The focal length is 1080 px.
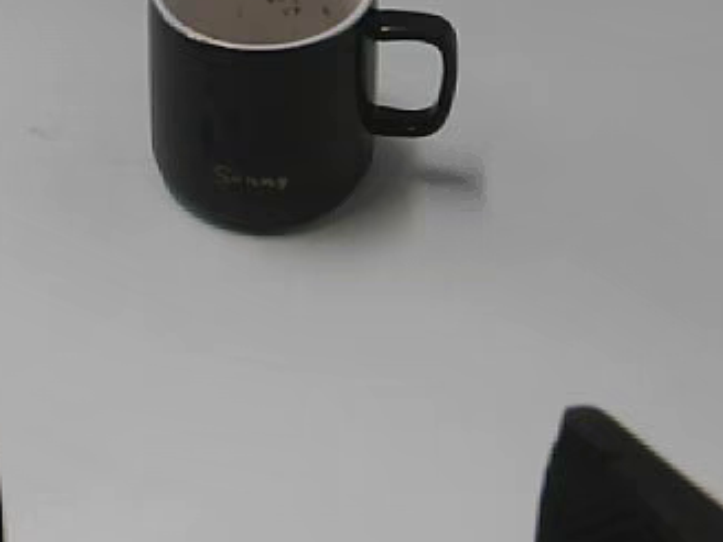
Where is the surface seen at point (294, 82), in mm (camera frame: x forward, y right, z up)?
(362, -23, 63)

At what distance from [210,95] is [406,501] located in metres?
0.15

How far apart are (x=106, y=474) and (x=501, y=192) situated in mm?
192

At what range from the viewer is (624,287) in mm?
410

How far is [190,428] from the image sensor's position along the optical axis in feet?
1.18

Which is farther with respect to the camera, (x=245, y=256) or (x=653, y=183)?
(x=653, y=183)

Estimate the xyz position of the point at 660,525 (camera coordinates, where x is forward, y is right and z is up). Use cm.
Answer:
(9.5, 2.5, -2.2)

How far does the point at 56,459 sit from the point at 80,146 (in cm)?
14.5

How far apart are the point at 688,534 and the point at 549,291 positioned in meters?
0.32

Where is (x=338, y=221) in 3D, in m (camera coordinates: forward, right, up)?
(0.422, -0.009, 0.019)

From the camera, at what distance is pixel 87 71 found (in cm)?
46.6

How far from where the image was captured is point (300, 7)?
0.43 m

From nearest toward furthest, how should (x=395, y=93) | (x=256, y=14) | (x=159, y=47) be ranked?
(x=159, y=47)
(x=256, y=14)
(x=395, y=93)

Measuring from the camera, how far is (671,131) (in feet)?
1.52

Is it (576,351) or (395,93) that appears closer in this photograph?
(576,351)

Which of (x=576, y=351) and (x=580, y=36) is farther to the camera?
(x=580, y=36)

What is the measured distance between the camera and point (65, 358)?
0.37 metres

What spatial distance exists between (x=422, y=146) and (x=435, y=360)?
0.11 meters

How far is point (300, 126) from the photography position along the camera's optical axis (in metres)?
0.38

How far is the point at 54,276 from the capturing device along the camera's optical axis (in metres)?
0.40

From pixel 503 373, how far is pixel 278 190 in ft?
0.34

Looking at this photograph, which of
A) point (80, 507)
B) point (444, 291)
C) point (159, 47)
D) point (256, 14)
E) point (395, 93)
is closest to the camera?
point (80, 507)

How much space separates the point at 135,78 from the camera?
46.6cm
